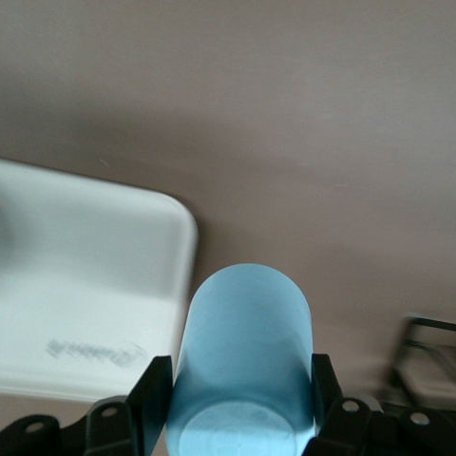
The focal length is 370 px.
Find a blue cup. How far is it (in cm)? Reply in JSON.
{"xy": [241, 401], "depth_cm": 12.7}
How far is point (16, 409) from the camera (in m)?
0.375
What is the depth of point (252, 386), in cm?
13.0
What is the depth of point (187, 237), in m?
0.329
